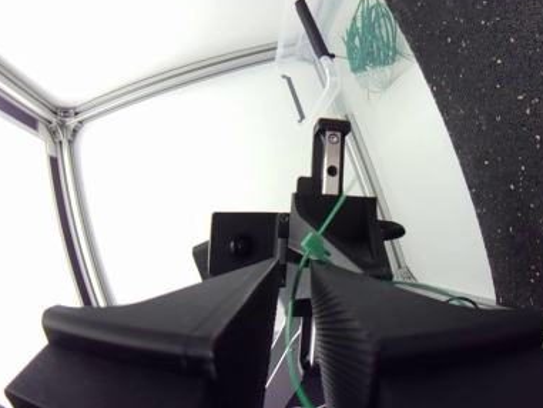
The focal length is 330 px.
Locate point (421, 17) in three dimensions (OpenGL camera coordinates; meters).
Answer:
(0.217, 0.272, -0.382)

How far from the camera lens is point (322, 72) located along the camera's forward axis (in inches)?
31.61

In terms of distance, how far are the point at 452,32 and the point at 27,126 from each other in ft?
2.935

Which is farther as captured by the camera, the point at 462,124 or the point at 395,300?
the point at 462,124

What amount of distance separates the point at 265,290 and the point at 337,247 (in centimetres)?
5.7

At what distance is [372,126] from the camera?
714 millimetres

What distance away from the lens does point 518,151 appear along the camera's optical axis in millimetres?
306

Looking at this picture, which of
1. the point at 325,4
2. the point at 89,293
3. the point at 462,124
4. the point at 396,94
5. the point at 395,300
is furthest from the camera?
the point at 89,293

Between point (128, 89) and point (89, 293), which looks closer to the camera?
point (89, 293)

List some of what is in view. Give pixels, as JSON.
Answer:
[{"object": "tie", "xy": [315, 246]}, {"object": "transparent bin", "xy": [348, 40]}]

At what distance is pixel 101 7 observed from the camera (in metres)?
0.464

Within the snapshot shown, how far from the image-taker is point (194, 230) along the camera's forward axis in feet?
2.586

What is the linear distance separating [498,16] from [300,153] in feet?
1.970

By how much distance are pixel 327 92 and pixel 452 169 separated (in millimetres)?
245

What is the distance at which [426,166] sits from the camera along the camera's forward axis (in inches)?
21.45

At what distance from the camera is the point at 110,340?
0.040 metres

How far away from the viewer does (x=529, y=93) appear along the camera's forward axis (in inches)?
10.11

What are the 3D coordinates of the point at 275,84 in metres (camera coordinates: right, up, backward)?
(0.008, 0.319, -0.830)
